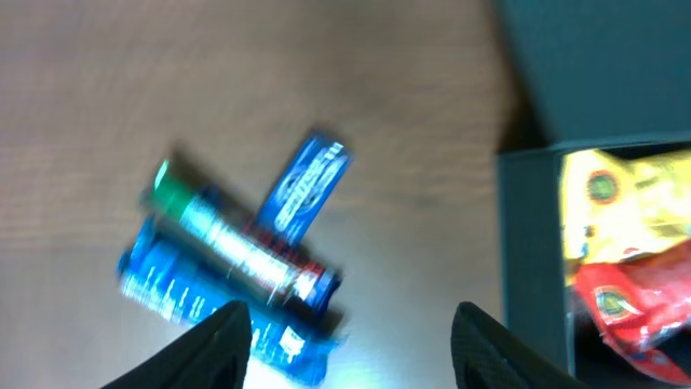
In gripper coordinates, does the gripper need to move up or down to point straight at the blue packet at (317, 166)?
Down.
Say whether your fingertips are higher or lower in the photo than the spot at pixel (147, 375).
Higher.
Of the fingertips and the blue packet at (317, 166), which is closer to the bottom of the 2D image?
The fingertips.
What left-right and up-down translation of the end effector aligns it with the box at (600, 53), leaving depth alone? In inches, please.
Right 7.5 in, up 2.1 in.
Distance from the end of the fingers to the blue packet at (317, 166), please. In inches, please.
Roughly 7.4 in.
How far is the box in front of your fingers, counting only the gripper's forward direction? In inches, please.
Roughly 8.4 in.
